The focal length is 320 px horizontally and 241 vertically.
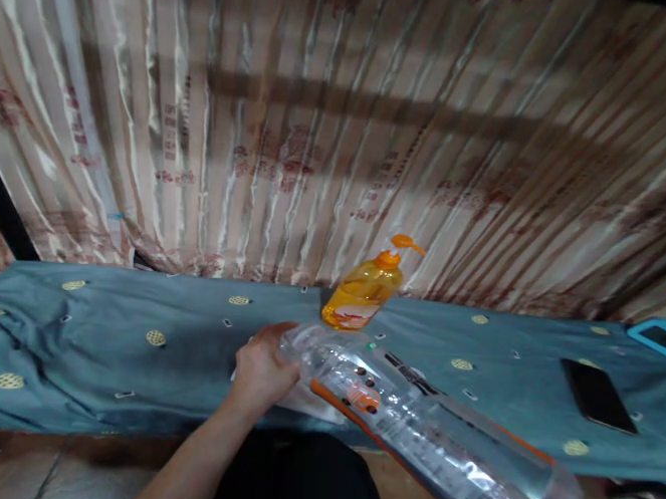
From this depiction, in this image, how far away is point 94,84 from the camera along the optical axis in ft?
2.217

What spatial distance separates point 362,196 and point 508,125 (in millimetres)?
386

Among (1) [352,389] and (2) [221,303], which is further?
(2) [221,303]

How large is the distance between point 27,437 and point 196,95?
1119 millimetres

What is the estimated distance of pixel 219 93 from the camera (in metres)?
0.744

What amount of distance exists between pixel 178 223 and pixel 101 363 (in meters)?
0.627

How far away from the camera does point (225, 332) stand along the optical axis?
534 mm

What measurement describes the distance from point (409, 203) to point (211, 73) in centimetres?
65.8

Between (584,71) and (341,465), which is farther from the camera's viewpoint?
(584,71)

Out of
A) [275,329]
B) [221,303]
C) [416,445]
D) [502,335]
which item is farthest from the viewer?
[502,335]

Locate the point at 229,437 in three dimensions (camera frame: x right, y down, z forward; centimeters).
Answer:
(-9.2, 22.4, 26.5)

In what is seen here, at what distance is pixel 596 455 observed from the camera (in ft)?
1.809

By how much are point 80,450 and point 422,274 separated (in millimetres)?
1092

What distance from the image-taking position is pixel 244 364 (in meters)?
0.325

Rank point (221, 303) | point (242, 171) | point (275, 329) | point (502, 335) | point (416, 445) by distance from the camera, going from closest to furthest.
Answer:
point (416, 445) < point (275, 329) < point (221, 303) < point (502, 335) < point (242, 171)

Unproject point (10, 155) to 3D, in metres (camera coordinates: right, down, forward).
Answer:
(-0.907, -0.355, 0.789)

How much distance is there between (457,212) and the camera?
99.3cm

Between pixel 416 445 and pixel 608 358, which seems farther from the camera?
pixel 608 358

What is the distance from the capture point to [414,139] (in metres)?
0.851

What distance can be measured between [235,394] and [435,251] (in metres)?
0.876

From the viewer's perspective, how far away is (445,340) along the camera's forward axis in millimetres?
688

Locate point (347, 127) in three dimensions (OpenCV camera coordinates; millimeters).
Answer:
(29, -392, 824)

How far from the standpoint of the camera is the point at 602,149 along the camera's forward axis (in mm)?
1030
